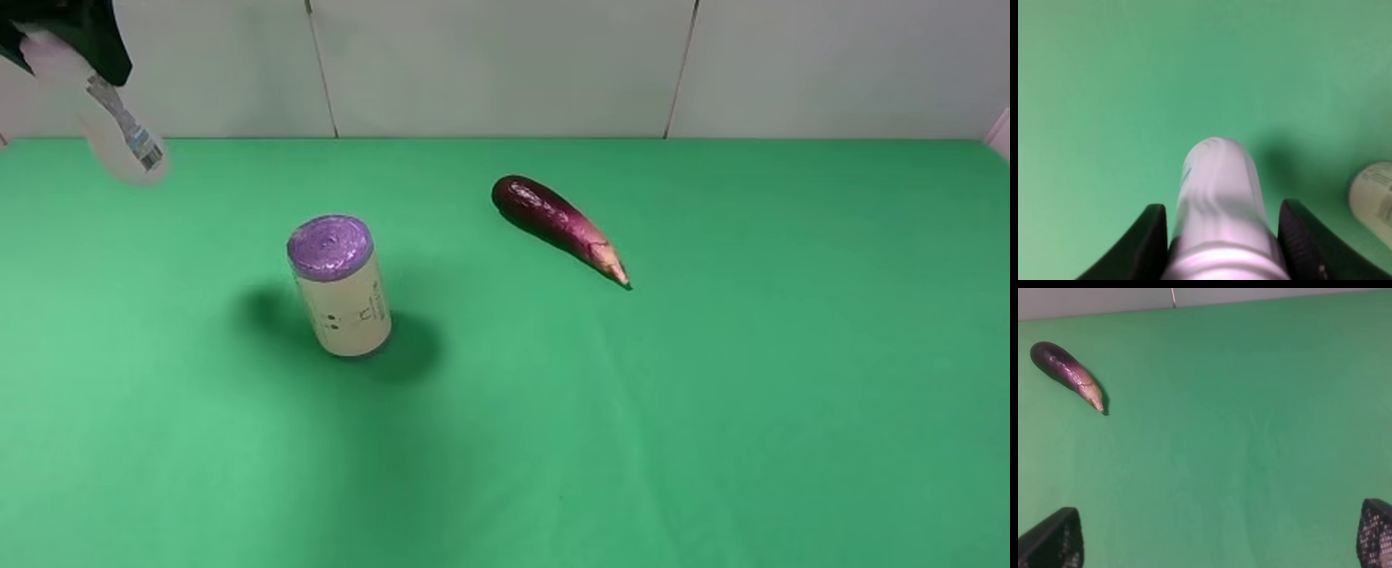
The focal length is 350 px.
Input: Between the surface at (x=1256, y=46) and the surface at (x=1196, y=126), what's the distance? A rough figure will do.
Output: ~9 cm.
Input: How far from the camera would you say the surface at (x=1293, y=59) is? A rough figure will do.
Output: ~33 cm.
Input: How far is the surface at (x=1128, y=112) from me, looking through this camera? A rough figure will do.
Output: ~34 cm.
